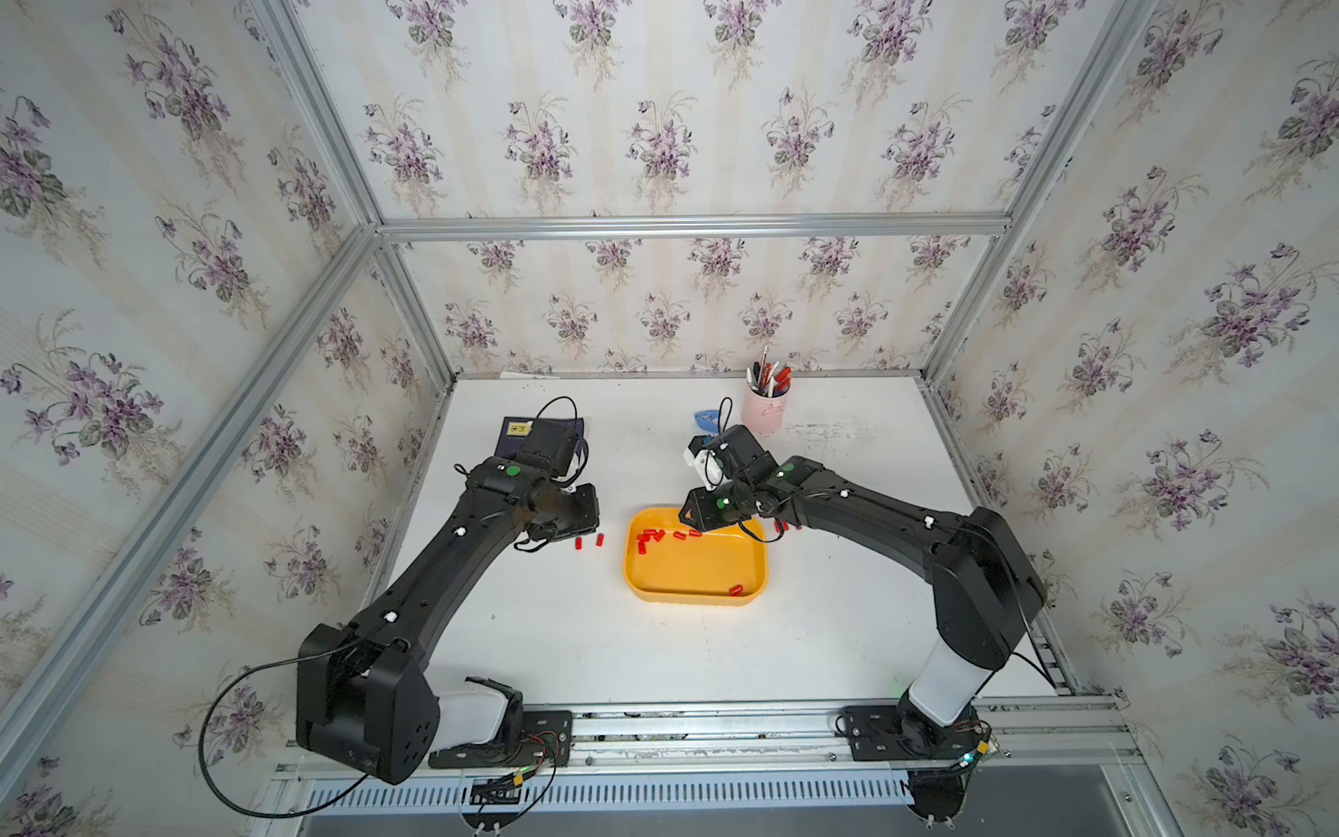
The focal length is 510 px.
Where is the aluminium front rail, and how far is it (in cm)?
(1084, 758), 73.3 cm
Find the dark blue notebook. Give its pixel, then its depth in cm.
(514, 430), 109.6 cm
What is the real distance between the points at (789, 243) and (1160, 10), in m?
0.583
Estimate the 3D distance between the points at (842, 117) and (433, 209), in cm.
74.8
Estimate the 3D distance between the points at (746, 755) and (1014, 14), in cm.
115.3
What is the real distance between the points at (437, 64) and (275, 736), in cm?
102.3
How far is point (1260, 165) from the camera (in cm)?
60.9
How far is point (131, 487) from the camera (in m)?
0.545
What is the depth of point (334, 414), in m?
0.878
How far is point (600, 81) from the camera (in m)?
0.810
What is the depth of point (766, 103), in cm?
83.9
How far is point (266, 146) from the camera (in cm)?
72.8
